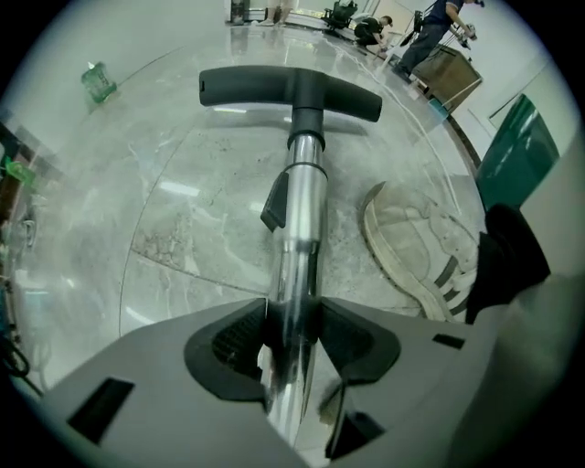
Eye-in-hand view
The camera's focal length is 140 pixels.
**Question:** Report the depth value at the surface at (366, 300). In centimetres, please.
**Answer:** 13.8

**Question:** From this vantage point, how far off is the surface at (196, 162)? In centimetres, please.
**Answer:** 13.3

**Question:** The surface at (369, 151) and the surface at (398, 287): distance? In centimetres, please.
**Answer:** 21.4

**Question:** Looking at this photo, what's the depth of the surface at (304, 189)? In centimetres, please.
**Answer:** 9.7

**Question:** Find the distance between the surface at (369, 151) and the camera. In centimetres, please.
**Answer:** 19.4

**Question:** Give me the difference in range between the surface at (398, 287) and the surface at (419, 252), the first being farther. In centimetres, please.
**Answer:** 2.6

